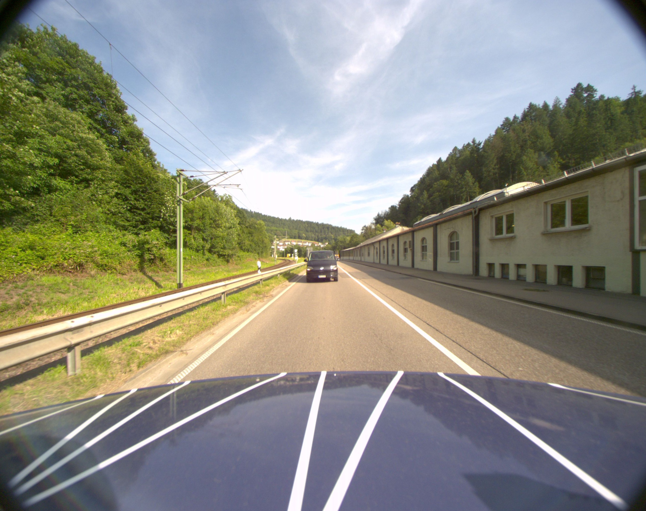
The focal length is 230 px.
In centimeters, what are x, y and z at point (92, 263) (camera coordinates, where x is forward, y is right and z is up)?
(1484, -1518, -36)

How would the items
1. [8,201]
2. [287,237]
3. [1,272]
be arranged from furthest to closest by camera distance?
[287,237]
[8,201]
[1,272]

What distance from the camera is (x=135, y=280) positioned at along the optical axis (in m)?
16.7

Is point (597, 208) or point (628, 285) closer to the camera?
point (628, 285)

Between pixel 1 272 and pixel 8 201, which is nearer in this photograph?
pixel 1 272

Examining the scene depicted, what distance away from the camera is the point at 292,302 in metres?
8.29

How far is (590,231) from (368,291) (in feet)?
26.1

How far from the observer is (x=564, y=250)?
28.4 feet

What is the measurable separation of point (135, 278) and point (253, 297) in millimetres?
13653

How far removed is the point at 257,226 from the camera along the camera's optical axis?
258 feet

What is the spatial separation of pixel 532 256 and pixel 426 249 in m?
11.1

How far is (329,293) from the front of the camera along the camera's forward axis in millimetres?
10148

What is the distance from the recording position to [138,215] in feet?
90.7

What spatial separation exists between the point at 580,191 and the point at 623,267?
115 inches

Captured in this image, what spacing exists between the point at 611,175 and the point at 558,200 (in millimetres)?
1666

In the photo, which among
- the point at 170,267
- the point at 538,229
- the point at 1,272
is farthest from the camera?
the point at 170,267

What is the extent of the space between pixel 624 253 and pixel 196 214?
35.2 metres

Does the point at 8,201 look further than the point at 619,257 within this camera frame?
Yes

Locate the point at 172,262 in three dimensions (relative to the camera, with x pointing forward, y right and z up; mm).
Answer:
(23009, -15354, -407)

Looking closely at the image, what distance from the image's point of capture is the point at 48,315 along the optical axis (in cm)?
900

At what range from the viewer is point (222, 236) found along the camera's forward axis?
33.4 meters

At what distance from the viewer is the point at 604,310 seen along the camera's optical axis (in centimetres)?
578

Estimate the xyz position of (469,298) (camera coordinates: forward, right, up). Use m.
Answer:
(8.13, 5.20, -1.46)
